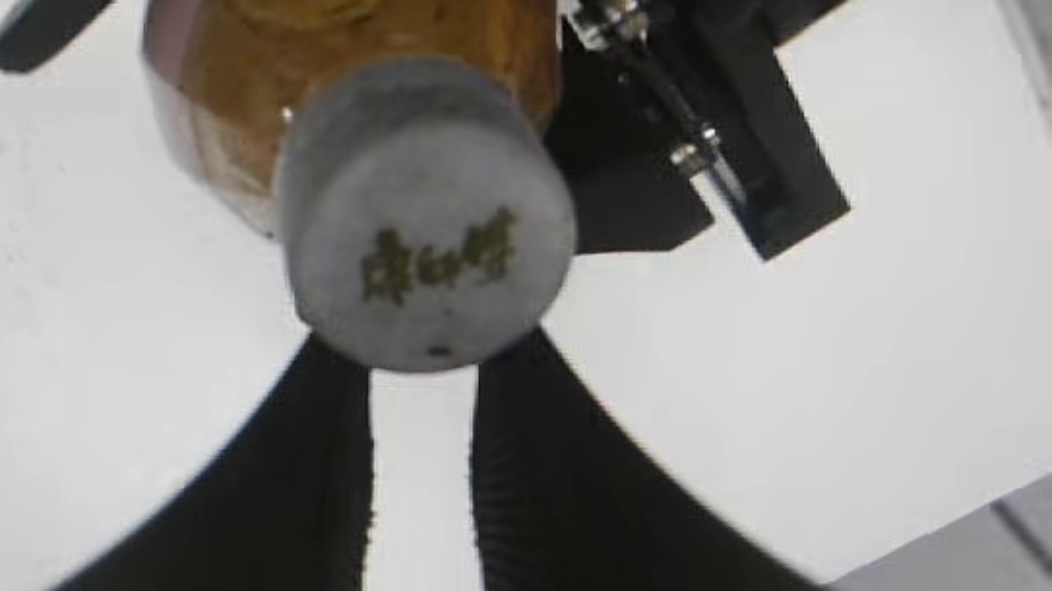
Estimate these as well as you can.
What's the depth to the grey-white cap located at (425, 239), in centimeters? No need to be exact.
Somewhere near 9 centimeters.
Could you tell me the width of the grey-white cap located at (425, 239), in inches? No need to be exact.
roughly 1 inch
